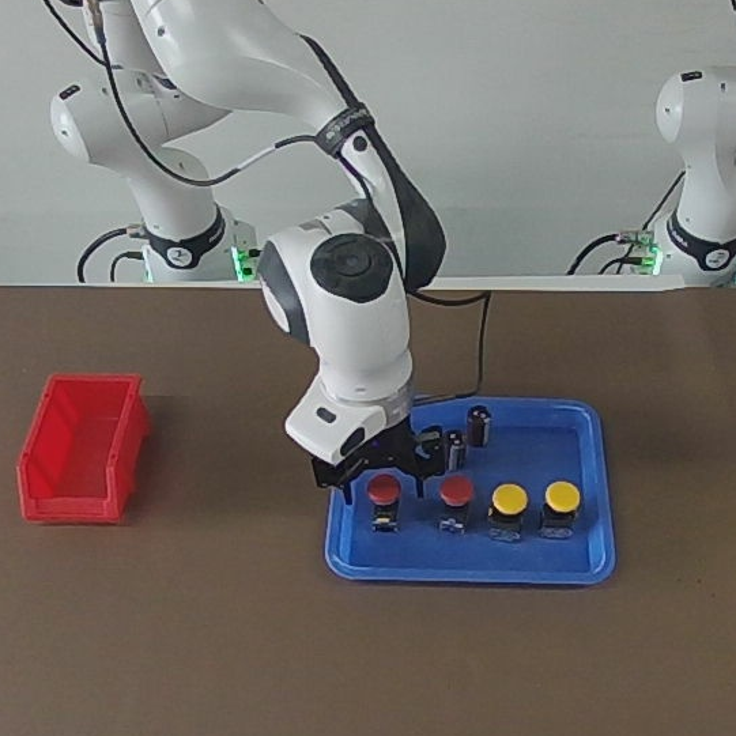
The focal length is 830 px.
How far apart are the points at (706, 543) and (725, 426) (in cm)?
18.4
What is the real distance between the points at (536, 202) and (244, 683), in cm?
135.9
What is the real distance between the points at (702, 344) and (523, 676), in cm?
55.8
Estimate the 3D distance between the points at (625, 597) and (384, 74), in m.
1.16
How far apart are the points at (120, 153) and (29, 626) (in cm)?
60.9
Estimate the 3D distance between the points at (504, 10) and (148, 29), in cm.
98.6
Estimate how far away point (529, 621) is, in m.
0.94
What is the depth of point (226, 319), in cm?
120.5
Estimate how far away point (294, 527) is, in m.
1.00
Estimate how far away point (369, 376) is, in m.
0.74
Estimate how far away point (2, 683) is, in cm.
88.8
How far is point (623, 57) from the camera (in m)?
1.62
